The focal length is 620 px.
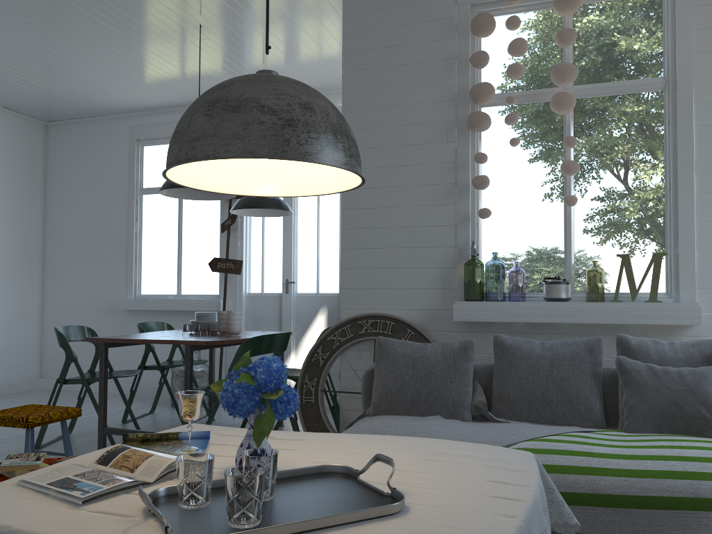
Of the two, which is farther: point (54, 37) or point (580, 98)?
point (54, 37)

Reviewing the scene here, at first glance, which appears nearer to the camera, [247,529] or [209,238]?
[247,529]

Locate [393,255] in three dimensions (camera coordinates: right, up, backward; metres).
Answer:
(0.27, 0.16, -4.45)

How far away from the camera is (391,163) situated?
4478mm

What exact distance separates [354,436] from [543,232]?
7.96 ft

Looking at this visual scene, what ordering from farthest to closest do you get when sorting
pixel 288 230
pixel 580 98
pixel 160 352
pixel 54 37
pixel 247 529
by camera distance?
1. pixel 160 352
2. pixel 288 230
3. pixel 54 37
4. pixel 580 98
5. pixel 247 529

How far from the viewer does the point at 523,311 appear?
3.99m

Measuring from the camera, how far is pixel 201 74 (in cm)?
669

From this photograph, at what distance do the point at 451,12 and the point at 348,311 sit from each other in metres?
2.26

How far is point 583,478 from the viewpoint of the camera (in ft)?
8.85

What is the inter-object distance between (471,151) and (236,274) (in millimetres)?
3990

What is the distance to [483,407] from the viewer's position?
11.6 feet

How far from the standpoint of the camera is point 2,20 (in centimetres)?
543

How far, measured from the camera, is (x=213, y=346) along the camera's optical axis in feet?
15.8

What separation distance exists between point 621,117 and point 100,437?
4.41 meters

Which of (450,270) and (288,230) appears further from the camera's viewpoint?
(288,230)

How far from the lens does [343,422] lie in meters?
4.53

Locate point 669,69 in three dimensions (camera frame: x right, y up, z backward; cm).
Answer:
(200, 133, -393)

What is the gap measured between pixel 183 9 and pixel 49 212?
4516 millimetres

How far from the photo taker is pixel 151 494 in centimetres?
155

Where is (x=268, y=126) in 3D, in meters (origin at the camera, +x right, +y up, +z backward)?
(-0.23, 0.39, -1.59)

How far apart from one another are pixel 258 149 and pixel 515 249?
9.81ft

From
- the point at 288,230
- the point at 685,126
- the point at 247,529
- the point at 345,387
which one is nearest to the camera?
the point at 247,529
